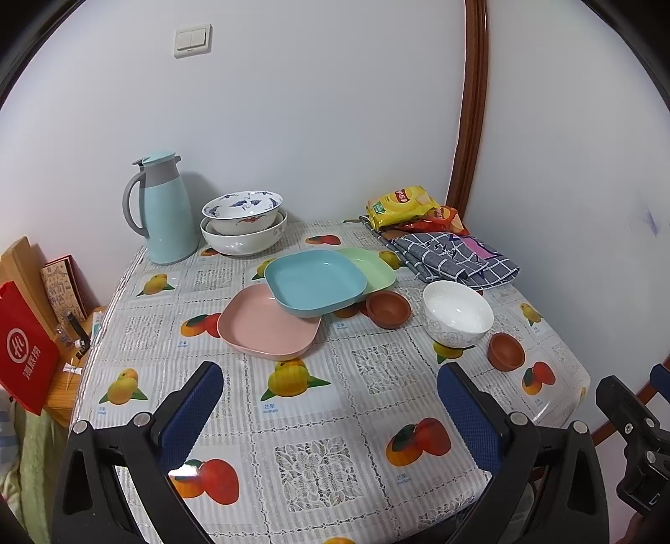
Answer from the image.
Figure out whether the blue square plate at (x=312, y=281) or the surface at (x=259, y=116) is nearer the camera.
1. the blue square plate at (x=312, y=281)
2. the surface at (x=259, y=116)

1. the blue square plate at (x=312, y=281)

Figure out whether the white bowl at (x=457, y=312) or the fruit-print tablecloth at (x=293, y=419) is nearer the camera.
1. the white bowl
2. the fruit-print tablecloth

2. the fruit-print tablecloth

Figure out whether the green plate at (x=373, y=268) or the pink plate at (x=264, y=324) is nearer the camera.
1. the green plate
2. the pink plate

2. the pink plate

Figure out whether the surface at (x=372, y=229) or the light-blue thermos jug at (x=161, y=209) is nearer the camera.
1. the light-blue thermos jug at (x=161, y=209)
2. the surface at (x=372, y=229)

1. the light-blue thermos jug at (x=161, y=209)

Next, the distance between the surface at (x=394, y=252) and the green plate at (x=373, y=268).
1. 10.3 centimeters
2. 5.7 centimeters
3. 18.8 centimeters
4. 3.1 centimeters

1. 10.3 centimeters

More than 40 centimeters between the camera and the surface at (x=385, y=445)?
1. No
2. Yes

1. No

